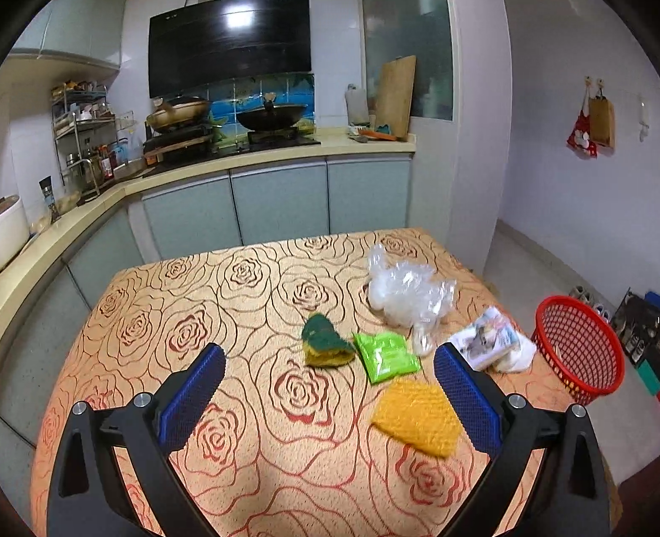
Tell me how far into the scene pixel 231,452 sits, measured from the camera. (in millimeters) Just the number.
168
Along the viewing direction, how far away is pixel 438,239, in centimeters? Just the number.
98.5
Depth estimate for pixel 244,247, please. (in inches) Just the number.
17.8
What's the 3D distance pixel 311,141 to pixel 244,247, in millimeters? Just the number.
734
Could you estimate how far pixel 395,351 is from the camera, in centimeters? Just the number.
24.3
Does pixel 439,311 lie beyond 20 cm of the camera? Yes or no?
Yes.
